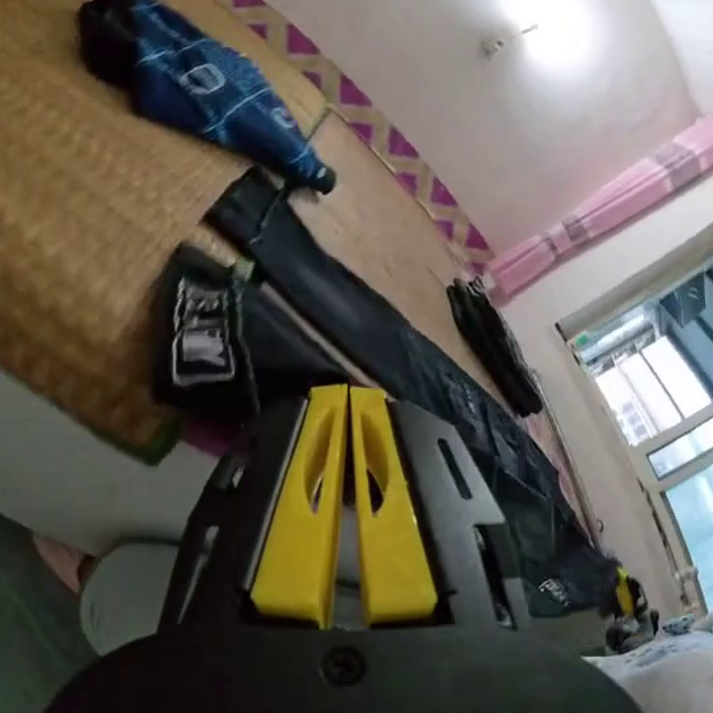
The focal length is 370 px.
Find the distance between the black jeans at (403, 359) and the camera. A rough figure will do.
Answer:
Depth: 0.6 m.
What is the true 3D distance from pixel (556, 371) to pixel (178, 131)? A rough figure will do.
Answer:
2.5 m
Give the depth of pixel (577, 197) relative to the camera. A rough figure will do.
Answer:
2.6 m, roughly.
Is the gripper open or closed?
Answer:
Closed, or very nearly so
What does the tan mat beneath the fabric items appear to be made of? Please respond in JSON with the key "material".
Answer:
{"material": "woven straw or similar plant fibre"}
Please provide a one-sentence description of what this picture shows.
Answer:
The picture shows a tilted view of a room in which a gripper is positioned before a woven mat with dark and blue fabric items lying on it, with a window and a pink curtain in the background.
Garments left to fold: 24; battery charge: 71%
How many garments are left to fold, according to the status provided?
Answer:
24 garments
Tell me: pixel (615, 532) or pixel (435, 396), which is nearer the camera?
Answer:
I'd say pixel (435, 396).
